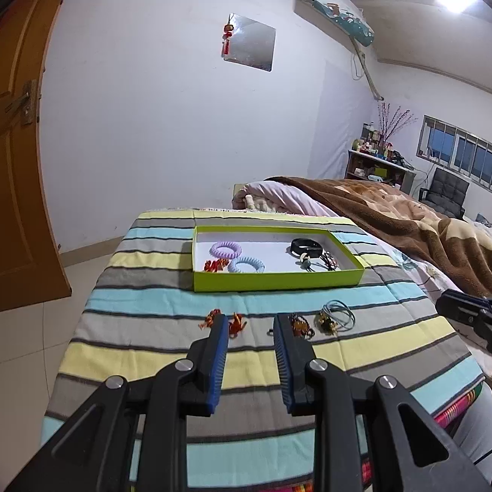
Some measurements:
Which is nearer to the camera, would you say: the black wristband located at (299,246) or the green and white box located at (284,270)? the green and white box
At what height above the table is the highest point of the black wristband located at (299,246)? approx. 20 mm
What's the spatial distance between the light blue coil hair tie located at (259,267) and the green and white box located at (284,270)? approx. 43 mm
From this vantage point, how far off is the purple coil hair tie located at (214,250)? approx. 405 mm
